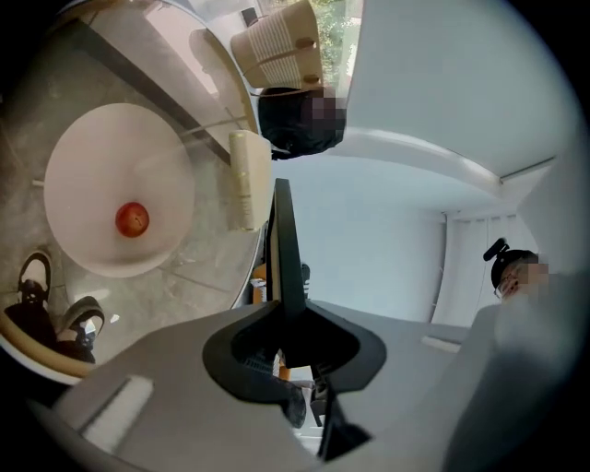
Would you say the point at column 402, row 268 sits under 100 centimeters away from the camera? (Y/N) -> N
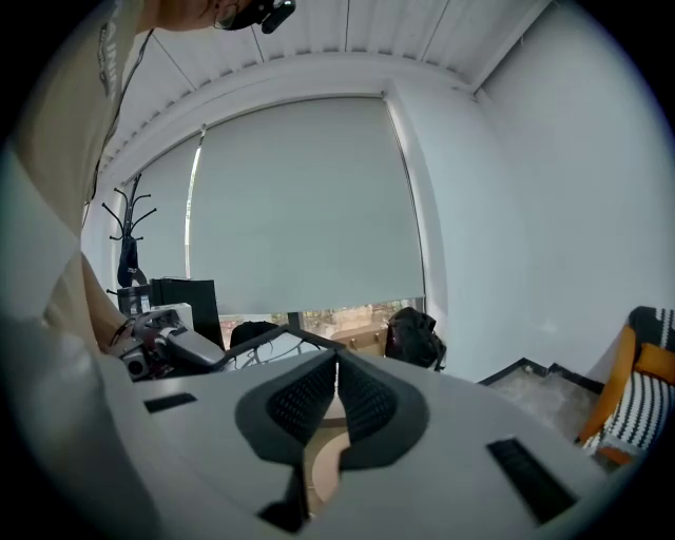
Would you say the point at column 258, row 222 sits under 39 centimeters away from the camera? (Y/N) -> N
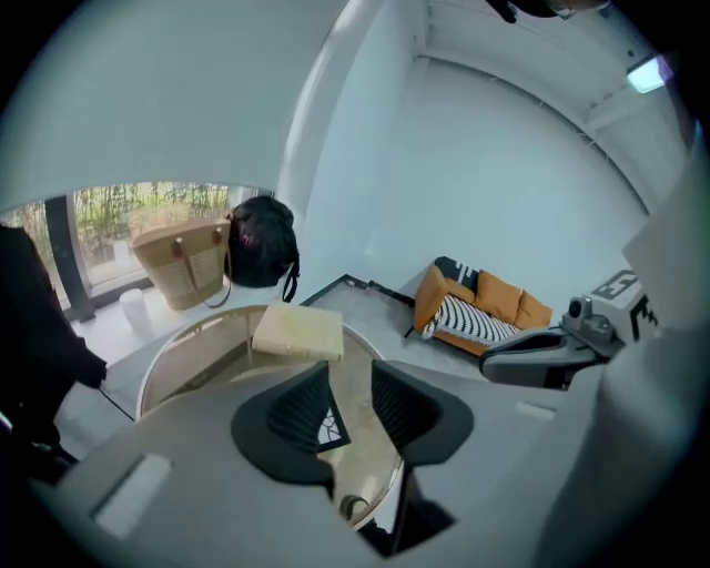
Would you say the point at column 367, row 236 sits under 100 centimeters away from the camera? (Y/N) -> N
